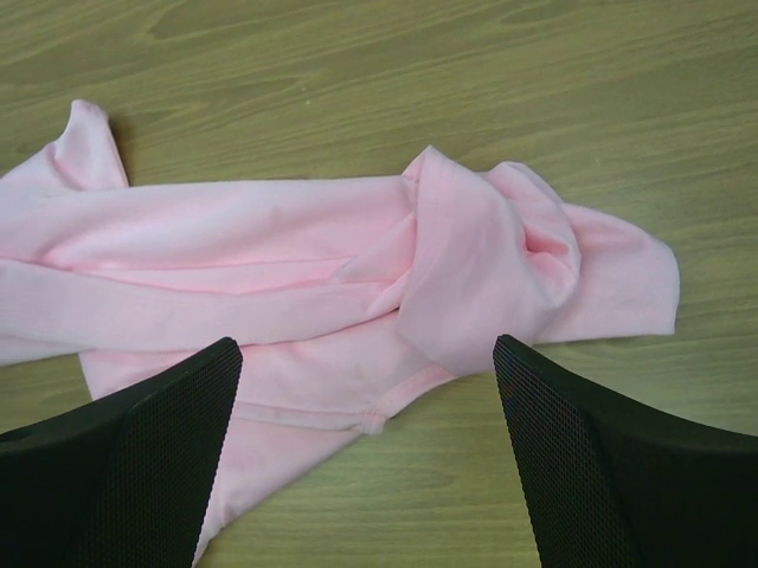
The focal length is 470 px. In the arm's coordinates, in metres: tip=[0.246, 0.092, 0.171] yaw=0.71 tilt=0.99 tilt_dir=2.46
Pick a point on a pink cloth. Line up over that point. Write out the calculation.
Pink cloth: pixel (364, 292)
Going straight down, the gripper lands at: (432, 339)
Error right in the image ≈ -0.047 m
Error up in the image ≈ 0.030 m
Image right, in the arm's axes = (cos(yaw), sin(yaw)) = (cos(0.71), sin(0.71)) = (0.758, 0.652)
Image up, in the arm's axes = (-sin(yaw), cos(yaw)) = (-0.652, 0.758)
Move = error right × image right + error up × image up = -0.047 × (0.758, 0.652) + 0.030 × (-0.652, 0.758) = (-0.055, -0.008) m
Goal = tip + move = (0.246, 0.092) + (-0.055, -0.008) = (0.191, 0.084) m
Length of the move = √((-0.055)² + (-0.008)²) = 0.056 m
Already lined up (within 0.02 m)? 0.056 ≥ 0.02, so no
